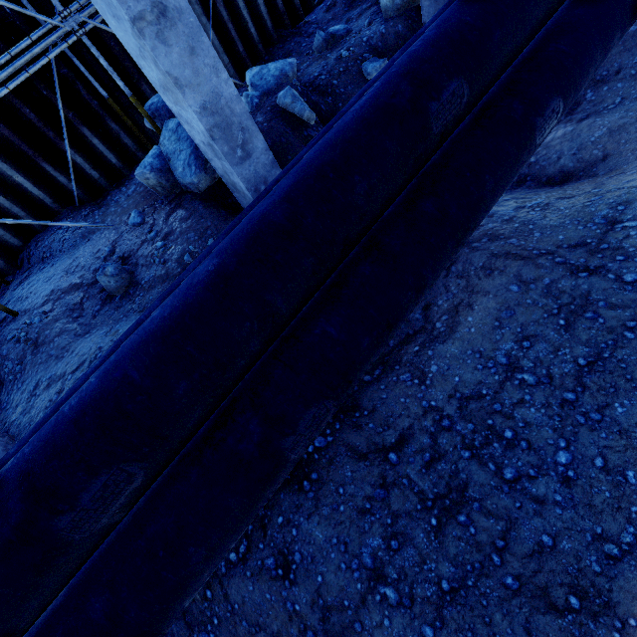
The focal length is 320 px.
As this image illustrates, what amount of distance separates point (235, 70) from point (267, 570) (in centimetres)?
965

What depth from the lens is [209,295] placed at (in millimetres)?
1806

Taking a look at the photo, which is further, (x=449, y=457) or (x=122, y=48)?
(x=122, y=48)

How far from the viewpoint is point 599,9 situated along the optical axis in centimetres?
287

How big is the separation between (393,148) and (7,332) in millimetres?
6616

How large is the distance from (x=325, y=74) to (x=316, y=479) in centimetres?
750

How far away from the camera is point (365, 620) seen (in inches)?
90.7

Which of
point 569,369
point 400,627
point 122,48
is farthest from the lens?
point 122,48

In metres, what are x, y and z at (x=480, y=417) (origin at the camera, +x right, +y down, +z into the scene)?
(1.30, 0.80, 2.56)

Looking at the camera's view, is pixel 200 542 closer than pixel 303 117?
Yes

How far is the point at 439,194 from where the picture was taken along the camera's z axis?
2.42 metres

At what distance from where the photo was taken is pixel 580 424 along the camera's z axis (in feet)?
7.55

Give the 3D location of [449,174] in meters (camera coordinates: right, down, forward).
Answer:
(1.02, -1.12, 2.47)

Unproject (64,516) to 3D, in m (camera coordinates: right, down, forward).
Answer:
(-1.27, 0.98, 1.59)

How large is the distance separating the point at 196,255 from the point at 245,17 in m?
6.46

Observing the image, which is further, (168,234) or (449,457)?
(168,234)

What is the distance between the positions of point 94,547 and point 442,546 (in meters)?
2.23

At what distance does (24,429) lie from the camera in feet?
13.6

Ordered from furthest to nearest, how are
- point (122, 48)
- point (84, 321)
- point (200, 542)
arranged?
point (122, 48) → point (84, 321) → point (200, 542)

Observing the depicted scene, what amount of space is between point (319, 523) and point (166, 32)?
15.4 ft

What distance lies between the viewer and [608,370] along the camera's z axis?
238 centimetres

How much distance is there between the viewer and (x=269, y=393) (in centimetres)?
207

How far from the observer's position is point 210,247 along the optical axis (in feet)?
10.9
